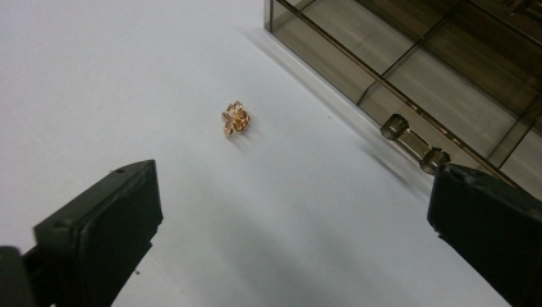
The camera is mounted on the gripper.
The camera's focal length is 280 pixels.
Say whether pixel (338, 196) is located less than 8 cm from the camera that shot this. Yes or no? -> no
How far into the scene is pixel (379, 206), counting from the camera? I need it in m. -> roughly 0.141 m
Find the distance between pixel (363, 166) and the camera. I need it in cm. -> roughly 14.9 cm
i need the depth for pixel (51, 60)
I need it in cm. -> roughly 16.2 cm
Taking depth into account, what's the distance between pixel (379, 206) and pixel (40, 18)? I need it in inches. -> roughly 9.1 in
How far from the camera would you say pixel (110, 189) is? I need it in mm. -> roughly 66 mm
